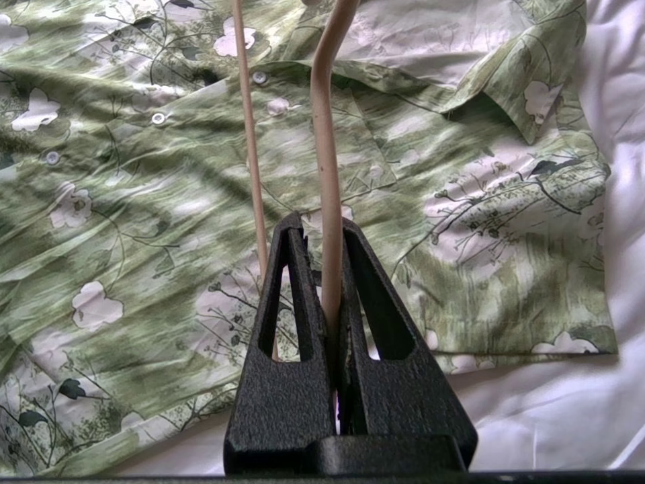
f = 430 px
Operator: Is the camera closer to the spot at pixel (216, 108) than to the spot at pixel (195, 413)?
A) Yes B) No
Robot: B
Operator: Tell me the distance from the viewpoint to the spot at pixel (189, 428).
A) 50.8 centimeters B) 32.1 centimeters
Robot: B
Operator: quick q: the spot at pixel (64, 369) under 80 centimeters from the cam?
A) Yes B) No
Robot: A
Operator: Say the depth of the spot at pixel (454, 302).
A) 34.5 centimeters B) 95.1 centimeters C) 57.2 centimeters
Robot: A
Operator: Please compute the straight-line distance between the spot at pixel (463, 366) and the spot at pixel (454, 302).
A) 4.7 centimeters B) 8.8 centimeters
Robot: A
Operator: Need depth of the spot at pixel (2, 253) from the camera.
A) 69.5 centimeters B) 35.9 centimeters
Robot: B
